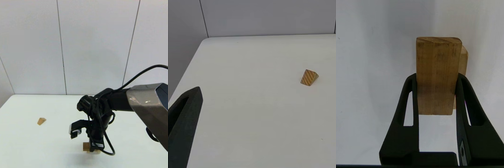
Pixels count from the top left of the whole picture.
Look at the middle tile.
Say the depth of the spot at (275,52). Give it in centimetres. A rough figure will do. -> about 66 centimetres
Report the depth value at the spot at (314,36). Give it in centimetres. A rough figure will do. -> about 72 centimetres
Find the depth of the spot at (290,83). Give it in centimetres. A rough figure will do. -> about 54 centimetres
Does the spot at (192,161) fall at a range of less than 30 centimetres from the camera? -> no
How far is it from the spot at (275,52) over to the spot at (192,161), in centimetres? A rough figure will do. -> about 39 centimetres
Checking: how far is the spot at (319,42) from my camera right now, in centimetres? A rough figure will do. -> about 69 centimetres
